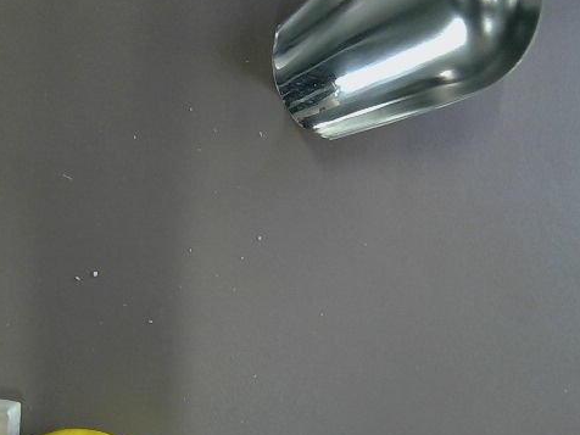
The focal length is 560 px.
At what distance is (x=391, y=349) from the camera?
0.355 m

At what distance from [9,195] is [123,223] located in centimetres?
7.0

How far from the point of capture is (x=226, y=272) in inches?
13.71

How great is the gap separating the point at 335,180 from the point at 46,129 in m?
0.176

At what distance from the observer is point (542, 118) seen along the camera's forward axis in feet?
1.146

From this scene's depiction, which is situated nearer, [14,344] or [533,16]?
[533,16]

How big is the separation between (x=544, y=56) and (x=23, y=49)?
1.025 feet

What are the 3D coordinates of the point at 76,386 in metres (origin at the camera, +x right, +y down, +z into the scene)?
(-0.134, 0.106, 0.349)

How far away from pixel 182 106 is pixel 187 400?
182 millimetres

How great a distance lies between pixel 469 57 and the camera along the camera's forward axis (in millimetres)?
316

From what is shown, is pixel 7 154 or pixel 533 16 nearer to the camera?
pixel 533 16

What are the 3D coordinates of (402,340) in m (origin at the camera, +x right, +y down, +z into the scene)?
(0.071, 0.078, 0.355)

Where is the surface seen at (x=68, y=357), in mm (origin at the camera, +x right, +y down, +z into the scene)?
(-137, 87, 348)

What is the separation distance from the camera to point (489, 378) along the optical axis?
0.358 m

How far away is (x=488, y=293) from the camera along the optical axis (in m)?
0.355

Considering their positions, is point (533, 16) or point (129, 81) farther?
point (129, 81)

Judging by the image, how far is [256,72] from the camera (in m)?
0.341

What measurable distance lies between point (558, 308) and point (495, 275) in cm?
4.7

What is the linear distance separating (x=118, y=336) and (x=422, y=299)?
7.53 inches

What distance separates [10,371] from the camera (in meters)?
0.347

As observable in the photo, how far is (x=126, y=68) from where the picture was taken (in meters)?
0.338
